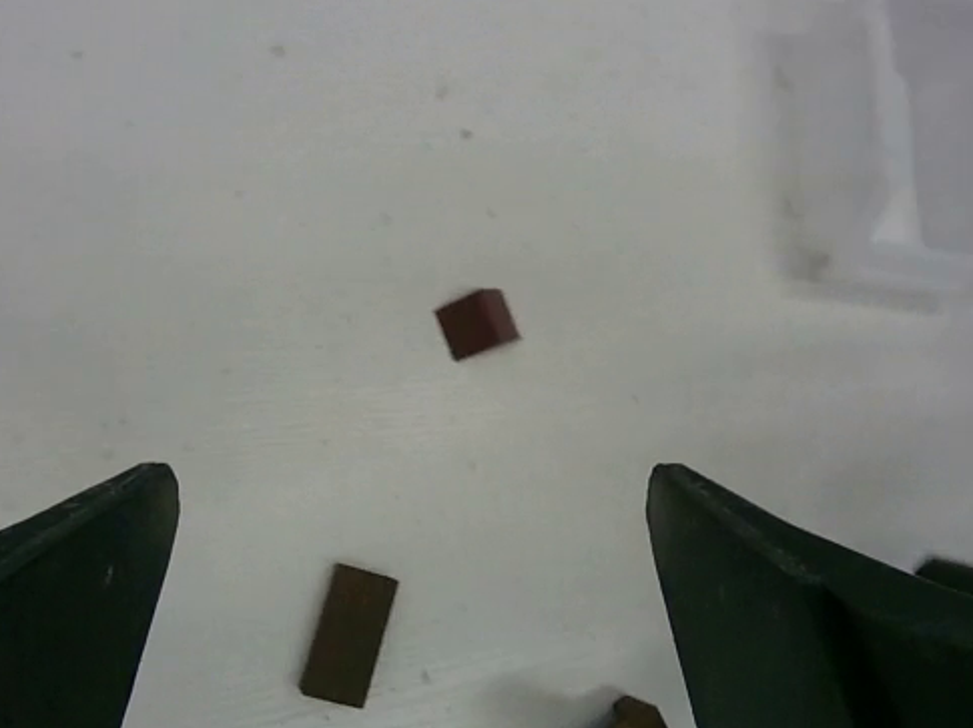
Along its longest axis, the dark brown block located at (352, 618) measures 5.8 cm.
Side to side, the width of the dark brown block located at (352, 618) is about 3.0 cm.
